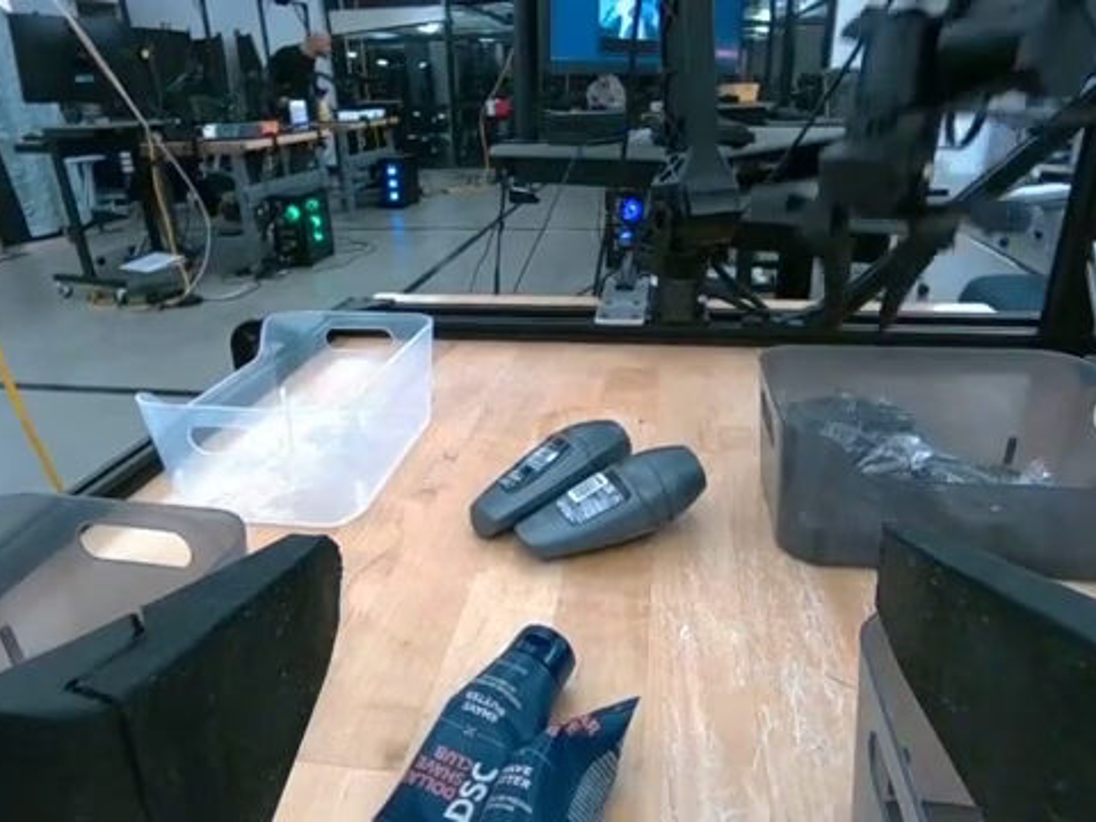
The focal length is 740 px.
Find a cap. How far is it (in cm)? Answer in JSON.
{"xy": [540, 642], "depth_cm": 31.3}
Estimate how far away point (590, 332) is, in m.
0.77
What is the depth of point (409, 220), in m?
4.66
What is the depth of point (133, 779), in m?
0.06
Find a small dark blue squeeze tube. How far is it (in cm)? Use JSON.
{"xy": [498, 708], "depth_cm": 28.4}
